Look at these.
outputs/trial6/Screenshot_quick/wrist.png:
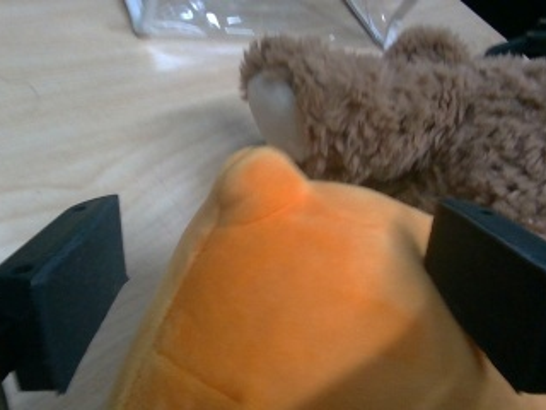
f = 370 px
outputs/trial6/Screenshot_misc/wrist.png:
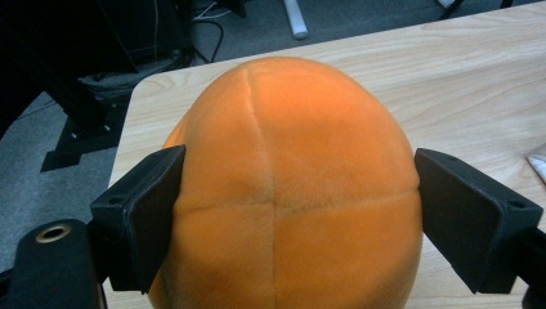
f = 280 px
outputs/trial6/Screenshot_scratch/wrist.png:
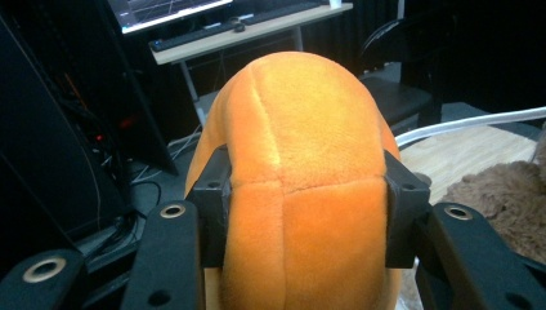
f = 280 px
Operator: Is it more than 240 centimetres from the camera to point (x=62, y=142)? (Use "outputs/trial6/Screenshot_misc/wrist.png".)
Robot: No
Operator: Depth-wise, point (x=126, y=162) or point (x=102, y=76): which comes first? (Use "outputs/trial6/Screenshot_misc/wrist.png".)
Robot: Point (x=126, y=162)
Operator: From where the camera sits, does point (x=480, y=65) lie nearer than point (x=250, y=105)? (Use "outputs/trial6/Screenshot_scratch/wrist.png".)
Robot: No
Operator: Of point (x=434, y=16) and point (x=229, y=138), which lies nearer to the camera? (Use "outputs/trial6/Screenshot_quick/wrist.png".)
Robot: Point (x=229, y=138)
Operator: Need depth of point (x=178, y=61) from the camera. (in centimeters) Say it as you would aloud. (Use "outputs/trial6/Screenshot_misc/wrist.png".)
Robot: One hundred thirty-five centimetres
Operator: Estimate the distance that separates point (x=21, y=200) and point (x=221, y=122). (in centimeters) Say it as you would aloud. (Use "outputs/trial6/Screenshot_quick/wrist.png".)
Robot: Twelve centimetres
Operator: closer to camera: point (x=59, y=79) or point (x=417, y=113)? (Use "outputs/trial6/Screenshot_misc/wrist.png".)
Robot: Point (x=417, y=113)
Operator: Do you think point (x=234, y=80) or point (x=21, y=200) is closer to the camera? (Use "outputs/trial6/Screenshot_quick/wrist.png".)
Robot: Point (x=21, y=200)
